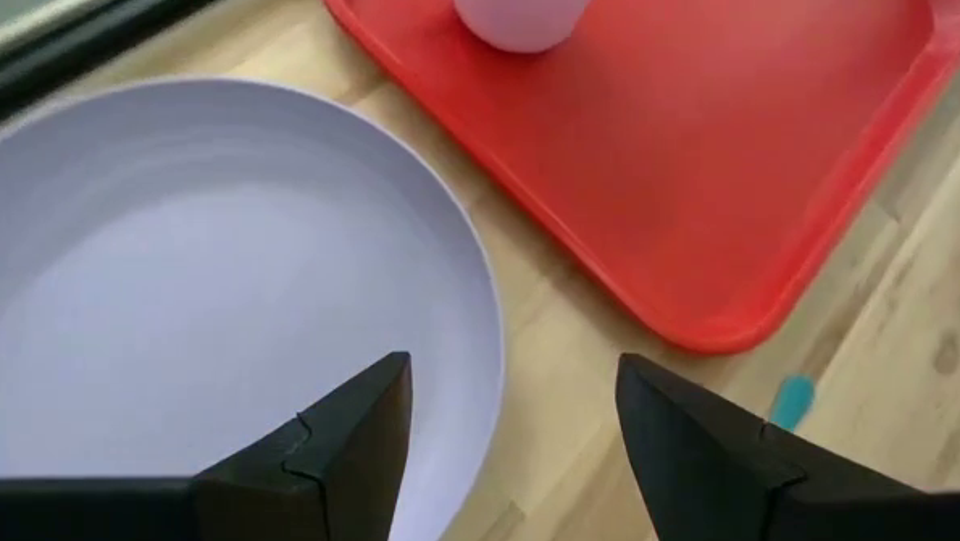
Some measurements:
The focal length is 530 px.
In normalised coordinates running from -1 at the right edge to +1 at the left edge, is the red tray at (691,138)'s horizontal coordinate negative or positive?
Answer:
negative
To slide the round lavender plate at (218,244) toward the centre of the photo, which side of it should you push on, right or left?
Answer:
left
